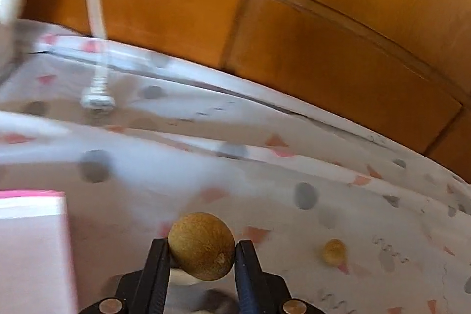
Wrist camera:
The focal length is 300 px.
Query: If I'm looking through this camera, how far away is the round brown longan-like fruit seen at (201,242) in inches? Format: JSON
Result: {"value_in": 4.8}
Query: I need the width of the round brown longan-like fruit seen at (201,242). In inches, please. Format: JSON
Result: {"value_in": 1.0}
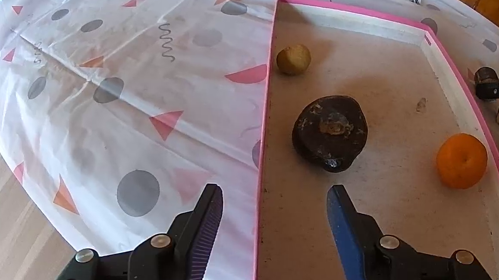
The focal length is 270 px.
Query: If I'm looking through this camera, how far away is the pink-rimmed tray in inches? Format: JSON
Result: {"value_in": 9.9}
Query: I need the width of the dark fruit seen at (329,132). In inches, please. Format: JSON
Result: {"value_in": 1.7}
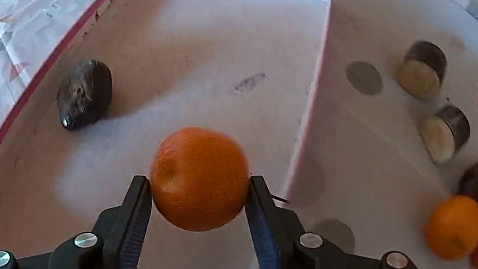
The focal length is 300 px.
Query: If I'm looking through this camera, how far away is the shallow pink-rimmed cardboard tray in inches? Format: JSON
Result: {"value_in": 9.0}
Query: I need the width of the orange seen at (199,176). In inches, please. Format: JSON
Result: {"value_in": 1.4}
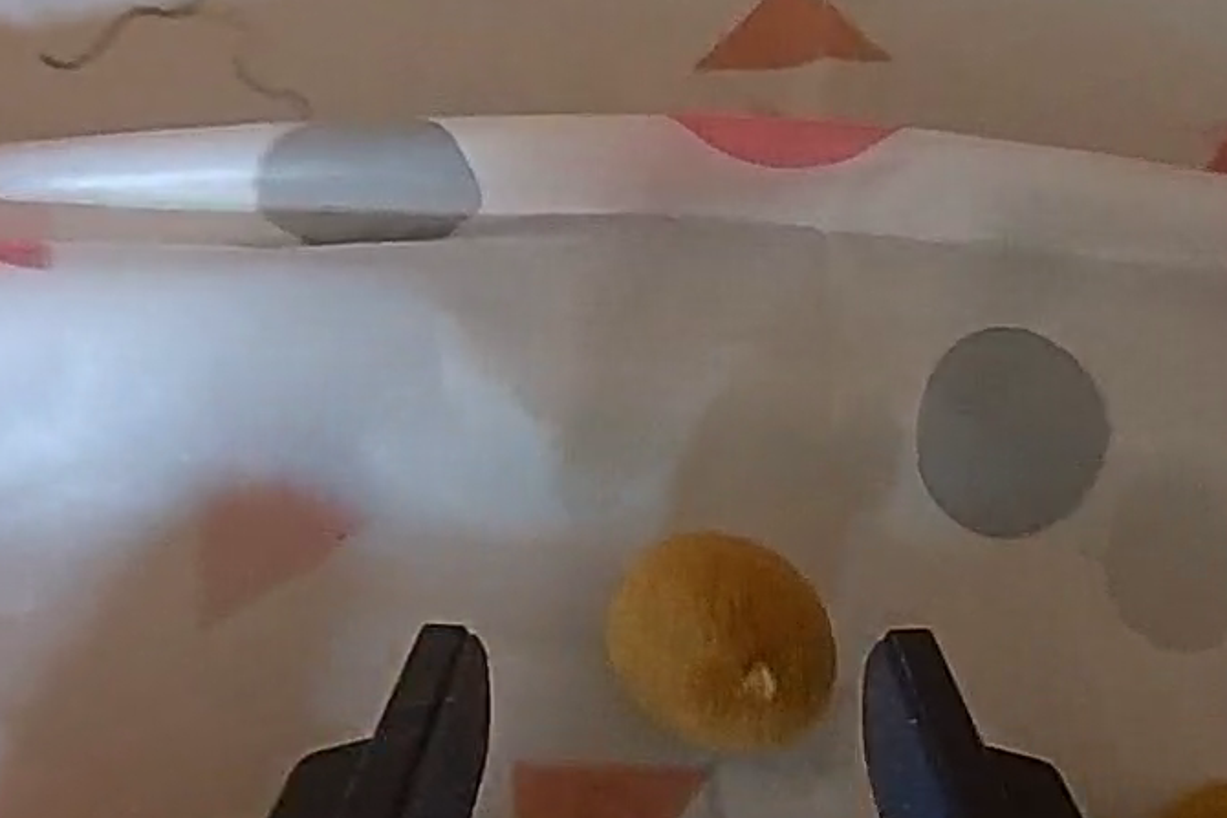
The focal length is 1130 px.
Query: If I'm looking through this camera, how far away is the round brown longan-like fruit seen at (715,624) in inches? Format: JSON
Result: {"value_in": 5.0}
